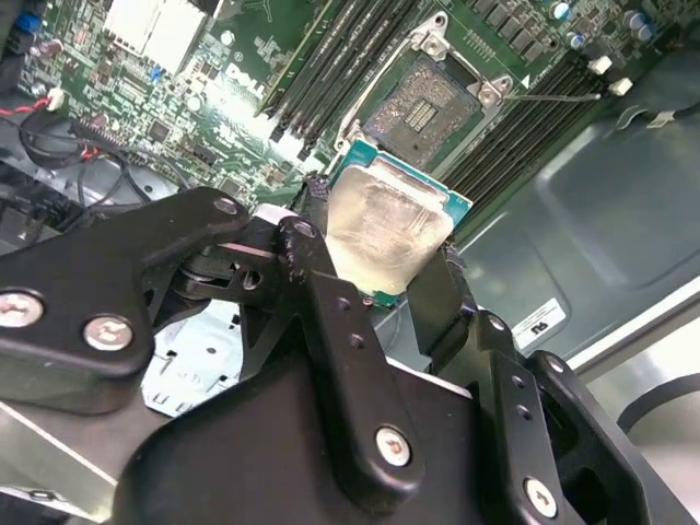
> The point at <232, 28> — depth in centimetres? Reply in plain English.
The camera is separated from the point at <232, 28> by 25.1 cm.
> In this photo, does the cpu at <385, 235> lie less than 30 cm from the point the shot was taken from? Reply YES or NO.
YES
> Please give distance of the point at <232, 28> from the cpu at <385, 235>. [centimetres] Reply in plain English.
The 3D distance between the point at <232, 28> and the cpu at <385, 235> comes to 18.3 cm.
> What distance is the point at <675, 506> from the camera at in centimetres? Reply in plain English.
In this image, the depth of the point at <675, 506> is roughly 8.2 cm.
> does the point at <681, 277> exceed 32 cm in distance from the camera
Reply YES or NO.
NO
> Who's closer to the camera, the point at <23, 287> or the point at <252, 229>? Reply in plain English.
In the comparison between the point at <23, 287> and the point at <252, 229>, the closer to the camera is the point at <23, 287>.
